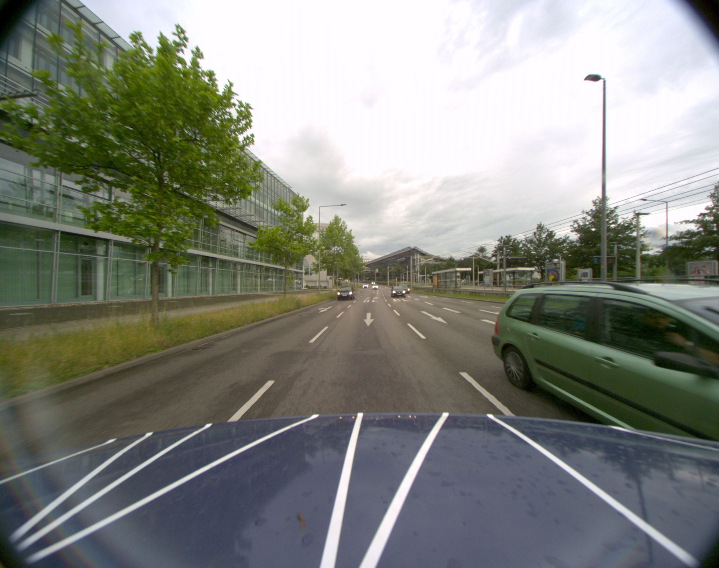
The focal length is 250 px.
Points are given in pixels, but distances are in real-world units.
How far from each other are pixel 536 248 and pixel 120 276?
5922 cm

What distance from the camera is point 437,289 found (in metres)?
41.5

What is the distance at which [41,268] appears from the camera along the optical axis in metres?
13.5

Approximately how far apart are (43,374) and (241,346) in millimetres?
3731

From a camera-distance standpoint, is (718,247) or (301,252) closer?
(301,252)

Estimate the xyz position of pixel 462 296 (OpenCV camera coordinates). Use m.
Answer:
(11.28, 1.10, 27.91)

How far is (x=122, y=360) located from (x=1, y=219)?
13.0 meters

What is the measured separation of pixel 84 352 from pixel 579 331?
8319mm

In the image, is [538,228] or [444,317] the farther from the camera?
[538,228]

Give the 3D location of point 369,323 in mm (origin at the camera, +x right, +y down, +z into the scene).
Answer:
(393, 1658, 11549)

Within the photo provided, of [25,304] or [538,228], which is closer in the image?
[25,304]

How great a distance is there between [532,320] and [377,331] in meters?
6.43

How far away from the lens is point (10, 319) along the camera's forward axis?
10212 mm

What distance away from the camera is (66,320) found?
1073 cm

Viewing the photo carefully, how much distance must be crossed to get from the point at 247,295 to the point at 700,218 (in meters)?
50.5

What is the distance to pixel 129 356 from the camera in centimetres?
577

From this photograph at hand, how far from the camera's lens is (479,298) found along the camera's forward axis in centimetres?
2455

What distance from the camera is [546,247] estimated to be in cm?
4698

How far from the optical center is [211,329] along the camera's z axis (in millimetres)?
8574

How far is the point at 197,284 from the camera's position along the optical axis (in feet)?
77.8

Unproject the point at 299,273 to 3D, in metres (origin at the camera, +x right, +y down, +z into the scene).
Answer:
(-12.70, -2.70, 52.29)

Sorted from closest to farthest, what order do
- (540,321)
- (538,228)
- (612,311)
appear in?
(612,311)
(540,321)
(538,228)

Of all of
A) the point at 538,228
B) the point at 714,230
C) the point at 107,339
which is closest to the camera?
the point at 107,339
